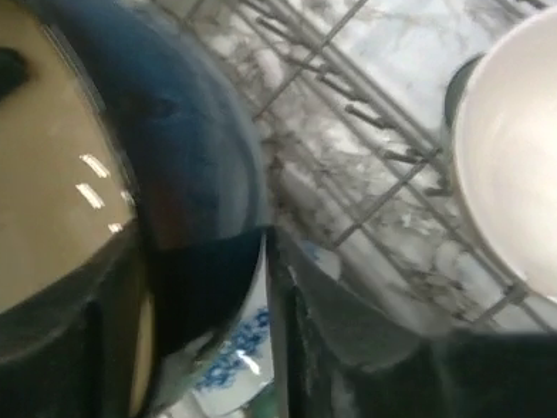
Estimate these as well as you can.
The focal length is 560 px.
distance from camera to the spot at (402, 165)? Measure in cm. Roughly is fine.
About 39 centimetres from the camera.
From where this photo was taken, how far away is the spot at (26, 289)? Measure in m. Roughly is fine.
Roughly 0.20 metres from the viewpoint.
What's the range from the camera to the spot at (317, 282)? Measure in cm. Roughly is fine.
That's 10 centimetres.
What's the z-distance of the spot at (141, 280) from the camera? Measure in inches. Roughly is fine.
I'd estimate 5 inches.
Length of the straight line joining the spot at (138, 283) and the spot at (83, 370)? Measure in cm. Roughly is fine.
Best guess: 4 centimetres.
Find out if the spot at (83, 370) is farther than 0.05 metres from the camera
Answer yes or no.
Yes.
